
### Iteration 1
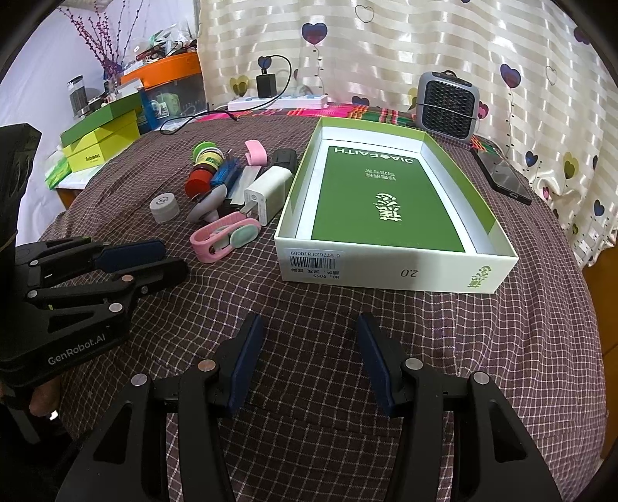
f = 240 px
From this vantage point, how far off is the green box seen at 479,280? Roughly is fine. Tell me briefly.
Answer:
Close to 12cm.
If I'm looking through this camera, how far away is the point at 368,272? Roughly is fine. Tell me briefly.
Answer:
Close to 13cm.
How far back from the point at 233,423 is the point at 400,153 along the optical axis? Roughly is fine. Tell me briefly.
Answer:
19cm more distance.

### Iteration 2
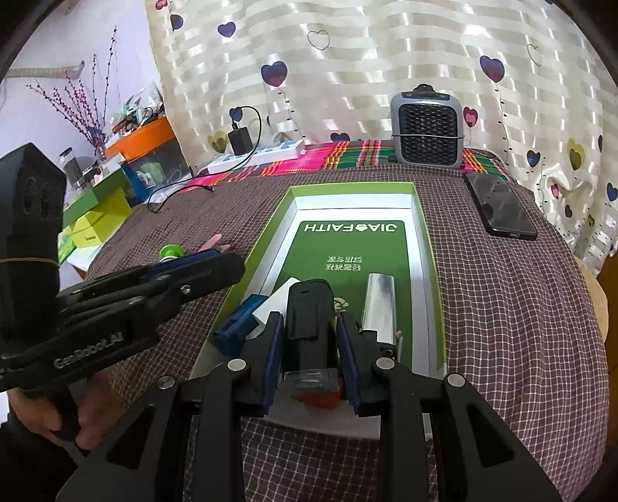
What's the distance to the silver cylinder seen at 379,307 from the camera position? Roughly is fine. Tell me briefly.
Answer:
Depth: 15cm.
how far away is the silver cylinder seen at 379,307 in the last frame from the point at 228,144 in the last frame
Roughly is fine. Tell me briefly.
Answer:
Around 68cm.
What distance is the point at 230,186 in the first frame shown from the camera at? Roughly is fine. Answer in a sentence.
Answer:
Its depth is about 21cm.
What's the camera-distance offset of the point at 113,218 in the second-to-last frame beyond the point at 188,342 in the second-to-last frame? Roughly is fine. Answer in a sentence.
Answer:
The gap is 9cm.
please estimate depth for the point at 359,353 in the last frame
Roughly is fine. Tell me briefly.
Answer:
Roughly 9cm.
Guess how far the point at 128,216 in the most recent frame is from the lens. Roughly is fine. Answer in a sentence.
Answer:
The point at 128,216 in the most recent frame sits about 52cm away.
